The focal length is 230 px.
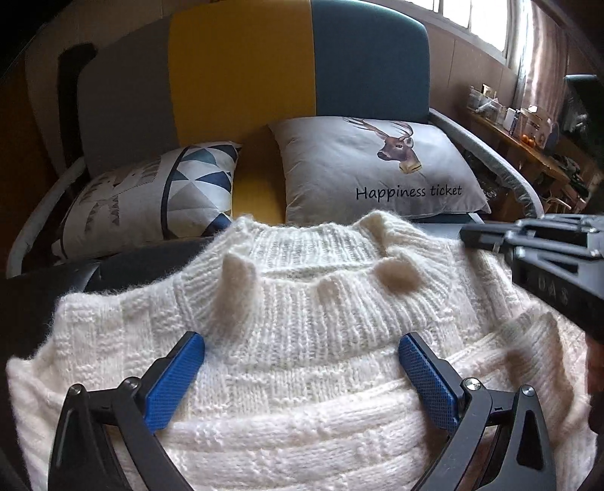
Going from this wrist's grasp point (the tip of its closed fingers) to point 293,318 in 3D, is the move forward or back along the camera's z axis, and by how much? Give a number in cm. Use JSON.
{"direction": "back", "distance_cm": 2.4}

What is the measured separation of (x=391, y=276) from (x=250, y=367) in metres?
0.085

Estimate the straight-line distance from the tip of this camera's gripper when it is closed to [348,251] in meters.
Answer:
0.053

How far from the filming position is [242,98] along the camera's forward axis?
46.1 cm

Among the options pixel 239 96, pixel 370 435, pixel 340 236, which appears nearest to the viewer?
pixel 370 435

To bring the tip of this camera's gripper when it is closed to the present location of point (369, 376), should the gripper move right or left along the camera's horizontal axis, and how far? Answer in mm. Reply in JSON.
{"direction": "right", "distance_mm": 30}

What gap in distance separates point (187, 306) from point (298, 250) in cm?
7.2

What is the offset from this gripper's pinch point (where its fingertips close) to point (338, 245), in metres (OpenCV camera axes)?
(0.024, -0.047, 0.013)

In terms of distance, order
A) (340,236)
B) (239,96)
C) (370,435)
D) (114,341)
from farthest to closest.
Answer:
1. (239,96)
2. (340,236)
3. (114,341)
4. (370,435)

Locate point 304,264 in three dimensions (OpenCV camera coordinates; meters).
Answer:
(0.002, 0.000, 0.128)

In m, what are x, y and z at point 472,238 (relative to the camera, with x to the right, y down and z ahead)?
(0.119, -0.019, 0.127)

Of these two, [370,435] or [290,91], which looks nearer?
[370,435]

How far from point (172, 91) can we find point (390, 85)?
59.1 centimetres

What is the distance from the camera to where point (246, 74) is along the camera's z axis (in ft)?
1.365

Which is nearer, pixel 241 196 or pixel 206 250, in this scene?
pixel 206 250

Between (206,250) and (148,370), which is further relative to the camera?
(206,250)

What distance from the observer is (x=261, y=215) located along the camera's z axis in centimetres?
46.4

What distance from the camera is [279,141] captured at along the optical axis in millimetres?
485

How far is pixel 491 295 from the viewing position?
0.360 ft

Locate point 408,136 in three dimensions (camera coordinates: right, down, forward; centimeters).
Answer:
(24.8, -29.9, 43.4)

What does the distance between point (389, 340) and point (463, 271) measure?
7.6 cm

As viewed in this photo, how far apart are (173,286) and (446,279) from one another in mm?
157

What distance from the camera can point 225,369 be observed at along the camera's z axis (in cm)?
9.3

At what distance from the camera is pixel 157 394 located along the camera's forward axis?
61 mm

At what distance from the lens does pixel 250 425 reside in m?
0.071

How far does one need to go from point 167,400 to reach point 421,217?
0.522 metres

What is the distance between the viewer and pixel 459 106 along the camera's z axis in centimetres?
70.9
